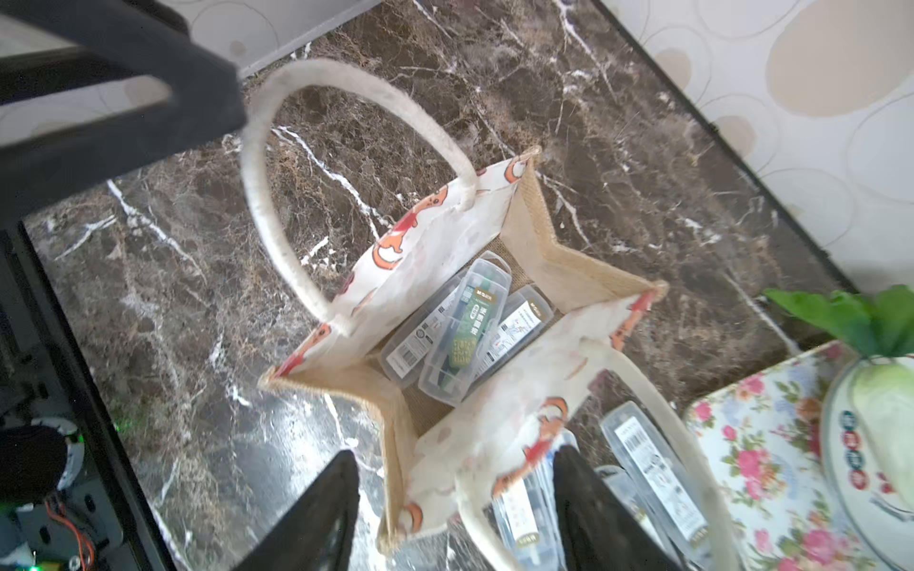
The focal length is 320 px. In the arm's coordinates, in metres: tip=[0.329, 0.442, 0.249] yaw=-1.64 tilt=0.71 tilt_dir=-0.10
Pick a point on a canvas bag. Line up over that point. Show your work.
Canvas bag: pixel (568, 266)
Where the gripper would land: (449, 404)
Offset right in the image ≈ 0.082 m
Offset up in the image ≈ 0.093 m
Image right, in the arm's axes = (cos(yaw), sin(yaw)) = (cos(-1.64), sin(-1.64)) = (-0.069, -0.998)
Image up, in the arm's axes = (-sin(yaw), cos(yaw)) = (0.998, -0.069)
Move = offset right · image right + offset up · image up = 0.082 · (-0.069, -0.998) + 0.093 · (0.998, -0.069) = (0.087, -0.088) m
New position = tip + move = (0.329, 0.442) + (0.087, -0.088) = (0.416, 0.354) m
Distance to move = √(0.087² + (-0.088)²) = 0.124 m
Lined up before moving (within 0.02 m)? 0.124 ≥ 0.02, so no
